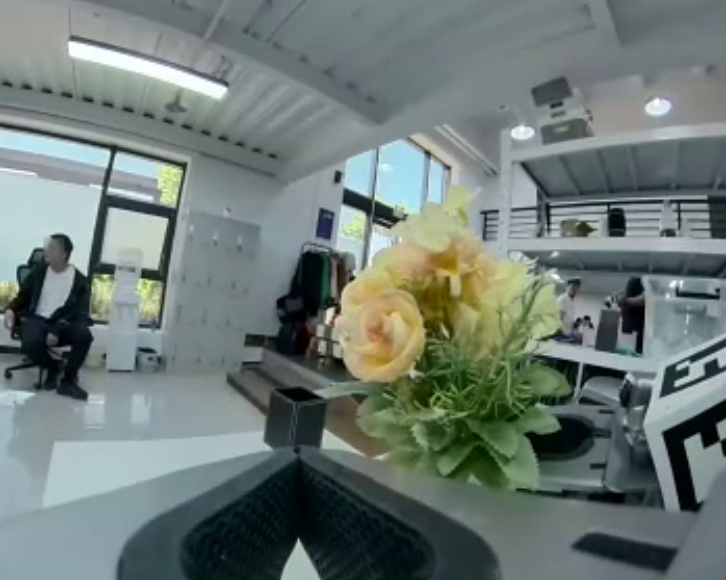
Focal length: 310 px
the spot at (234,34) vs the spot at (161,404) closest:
spot at (234,34)
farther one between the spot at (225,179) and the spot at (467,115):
spot at (225,179)
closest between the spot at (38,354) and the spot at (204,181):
spot at (38,354)
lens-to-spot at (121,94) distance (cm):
228
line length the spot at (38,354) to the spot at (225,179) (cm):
288
